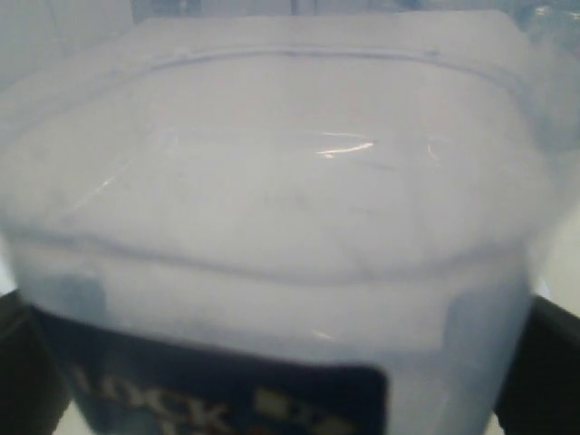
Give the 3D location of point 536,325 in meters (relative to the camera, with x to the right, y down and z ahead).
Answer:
(0.050, 0.026, 0.090)

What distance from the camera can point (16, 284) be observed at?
9.16 inches

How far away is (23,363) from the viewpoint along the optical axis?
0.09 metres

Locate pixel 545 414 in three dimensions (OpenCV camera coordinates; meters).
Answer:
(0.049, 0.042, 0.086)

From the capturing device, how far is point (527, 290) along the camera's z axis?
0.21 metres

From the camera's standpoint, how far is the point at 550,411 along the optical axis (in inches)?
3.34

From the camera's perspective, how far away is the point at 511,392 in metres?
0.10

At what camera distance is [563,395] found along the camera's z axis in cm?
8.1

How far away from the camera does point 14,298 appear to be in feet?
0.30

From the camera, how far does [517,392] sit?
0.315 feet

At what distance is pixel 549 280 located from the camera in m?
0.21

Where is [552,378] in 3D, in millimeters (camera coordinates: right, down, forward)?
(49, 34, 84)
